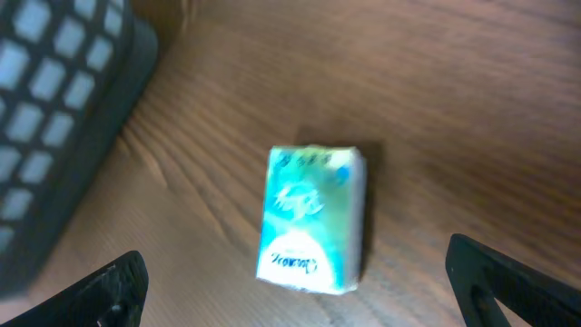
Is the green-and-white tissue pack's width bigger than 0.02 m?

yes

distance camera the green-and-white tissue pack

0.150 m

